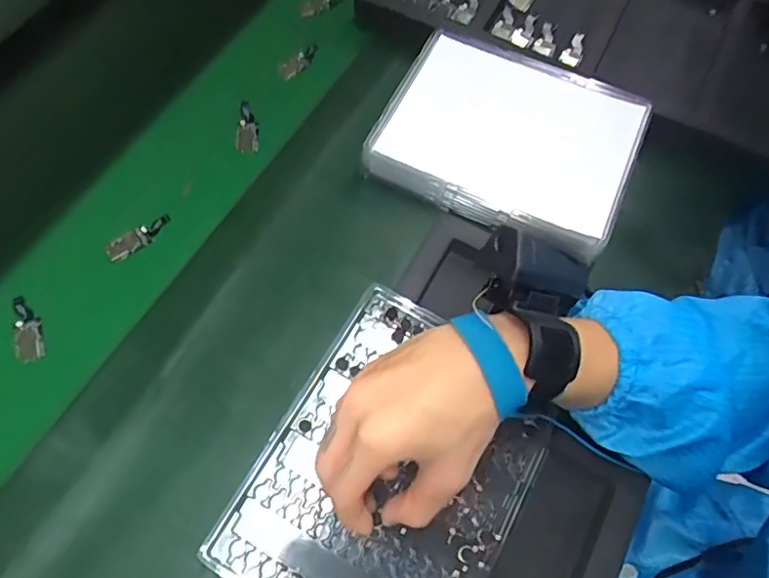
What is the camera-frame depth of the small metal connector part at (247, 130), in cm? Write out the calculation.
Opposite edges: (247, 101), (246, 152)
True span across the view ≈ 5.0 cm
Apparent span = √((247 − 246)² + (152 − 101)²) = 51 px
Focal length ≈ 550 px
Depth = focal length × true span ÷ apparent span = 550 × 5.0 ÷ 51 = 53.9 cm
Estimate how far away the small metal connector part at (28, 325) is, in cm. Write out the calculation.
Opposite edges: (21, 296), (26, 363)
True span across the view ≈ 5.4 cm
Apparent span = √((26 − 21)² + (363 − 296)²) = 67 px
Depth = focal length × true span ÷ apparent span = 550 × 5.4 ÷ 67 = 44.3 cm
